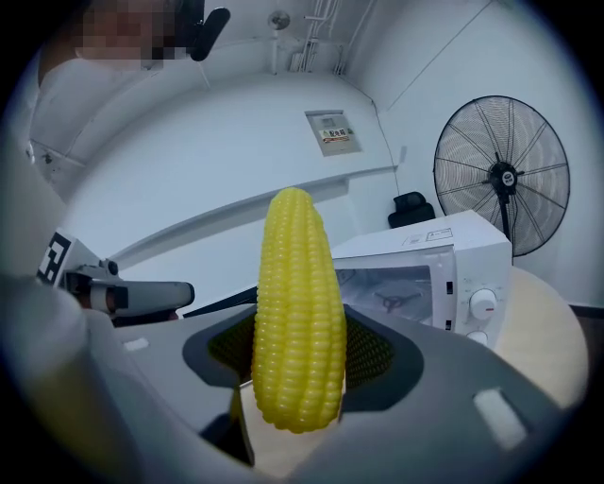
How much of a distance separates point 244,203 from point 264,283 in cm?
119.7

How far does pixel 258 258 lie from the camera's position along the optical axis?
1.168 m

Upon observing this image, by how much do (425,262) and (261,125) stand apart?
1481 mm

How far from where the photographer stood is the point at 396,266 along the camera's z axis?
230 millimetres

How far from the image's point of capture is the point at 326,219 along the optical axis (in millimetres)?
1295

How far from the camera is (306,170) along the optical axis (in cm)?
111.5

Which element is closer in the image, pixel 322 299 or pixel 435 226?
pixel 322 299

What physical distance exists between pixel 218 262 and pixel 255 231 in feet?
1.368

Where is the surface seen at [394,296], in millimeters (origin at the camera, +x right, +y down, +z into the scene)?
(302, 187, 402)

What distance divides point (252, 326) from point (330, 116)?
5.904 ft

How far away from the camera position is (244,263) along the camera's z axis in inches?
45.12

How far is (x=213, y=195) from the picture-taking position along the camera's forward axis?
980mm

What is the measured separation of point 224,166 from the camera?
39.25 inches

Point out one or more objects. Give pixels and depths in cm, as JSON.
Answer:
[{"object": "corn cob", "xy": [294, 303], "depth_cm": 6.7}]

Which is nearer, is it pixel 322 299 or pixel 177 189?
pixel 322 299

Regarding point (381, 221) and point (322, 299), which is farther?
point (381, 221)

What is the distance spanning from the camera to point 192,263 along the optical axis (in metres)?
1.052

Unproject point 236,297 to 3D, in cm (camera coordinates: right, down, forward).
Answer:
(-15.5, 13.6, 30.2)
